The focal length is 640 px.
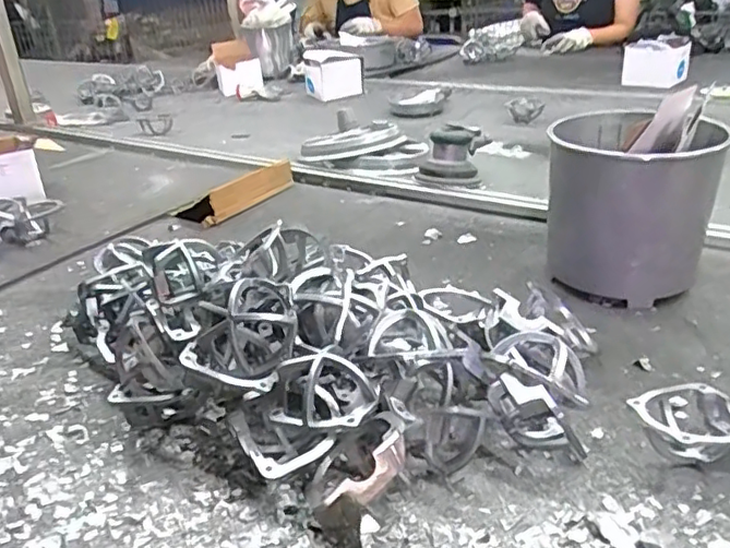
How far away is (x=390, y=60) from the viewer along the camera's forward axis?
2.171 m

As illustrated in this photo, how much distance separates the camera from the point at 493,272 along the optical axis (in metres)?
0.832

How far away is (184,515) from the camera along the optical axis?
0.473 metres

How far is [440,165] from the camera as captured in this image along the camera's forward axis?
1.091m

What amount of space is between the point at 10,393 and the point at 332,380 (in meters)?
0.331

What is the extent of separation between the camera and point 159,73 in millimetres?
2030

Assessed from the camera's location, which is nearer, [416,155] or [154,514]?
[154,514]

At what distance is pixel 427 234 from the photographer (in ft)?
3.024

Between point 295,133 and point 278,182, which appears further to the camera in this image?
point 295,133

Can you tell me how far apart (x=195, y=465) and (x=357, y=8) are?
2.559 metres

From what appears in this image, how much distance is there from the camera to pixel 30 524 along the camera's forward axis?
0.467 meters

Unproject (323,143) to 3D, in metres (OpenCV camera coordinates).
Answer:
(-0.079, -0.248, 1.214)

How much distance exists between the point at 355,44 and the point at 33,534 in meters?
1.869

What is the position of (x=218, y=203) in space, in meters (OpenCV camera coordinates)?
(-0.234, -0.113, 1.012)

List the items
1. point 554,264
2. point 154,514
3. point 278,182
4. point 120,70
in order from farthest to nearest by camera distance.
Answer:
point 120,70
point 278,182
point 554,264
point 154,514

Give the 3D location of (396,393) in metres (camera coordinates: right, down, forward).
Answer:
(0.025, 0.094, 0.504)

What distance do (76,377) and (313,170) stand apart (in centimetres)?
64.3

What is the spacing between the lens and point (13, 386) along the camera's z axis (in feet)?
2.066

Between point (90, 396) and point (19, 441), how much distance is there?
0.077 meters

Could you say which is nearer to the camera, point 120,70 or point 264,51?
point 264,51

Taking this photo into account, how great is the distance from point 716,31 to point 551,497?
236.4cm

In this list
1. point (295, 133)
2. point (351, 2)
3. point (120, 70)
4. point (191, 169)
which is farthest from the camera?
point (351, 2)

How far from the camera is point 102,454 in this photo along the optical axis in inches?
21.10
